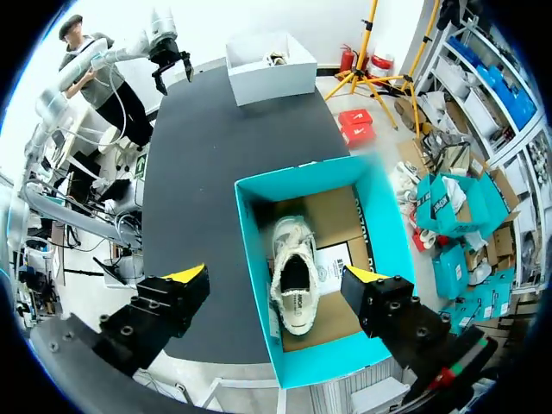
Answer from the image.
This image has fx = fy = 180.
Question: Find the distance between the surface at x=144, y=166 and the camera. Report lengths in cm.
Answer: Roughly 145.7 centimetres

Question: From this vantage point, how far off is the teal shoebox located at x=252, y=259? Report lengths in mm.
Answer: Roughly 296 millimetres

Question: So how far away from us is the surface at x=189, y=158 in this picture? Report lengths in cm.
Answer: Roughly 52.5 centimetres

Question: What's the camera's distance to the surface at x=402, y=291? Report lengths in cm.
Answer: Roughly 6.6 centimetres

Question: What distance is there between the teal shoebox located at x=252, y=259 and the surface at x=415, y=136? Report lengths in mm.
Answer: Roughly 1999 millimetres

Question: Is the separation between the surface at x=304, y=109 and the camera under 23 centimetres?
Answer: No

